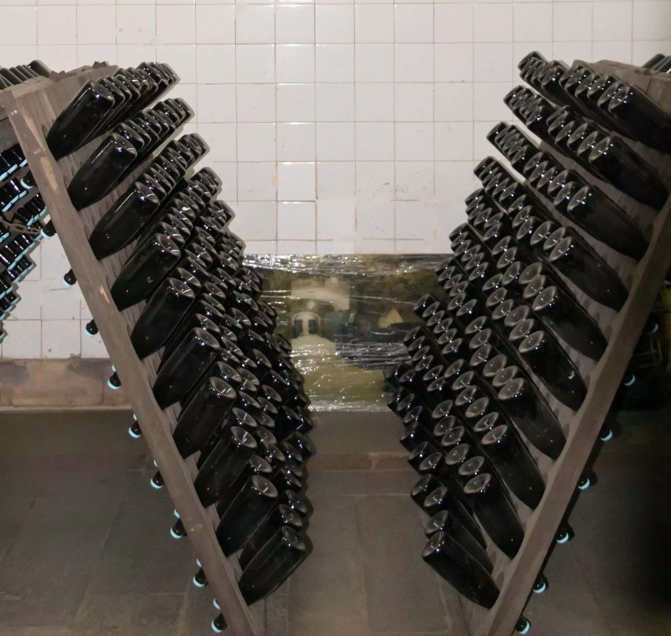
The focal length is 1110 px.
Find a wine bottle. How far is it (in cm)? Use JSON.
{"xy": [514, 464], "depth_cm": 273.0}
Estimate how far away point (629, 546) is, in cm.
352.1
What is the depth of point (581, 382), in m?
2.641
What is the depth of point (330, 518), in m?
3.762
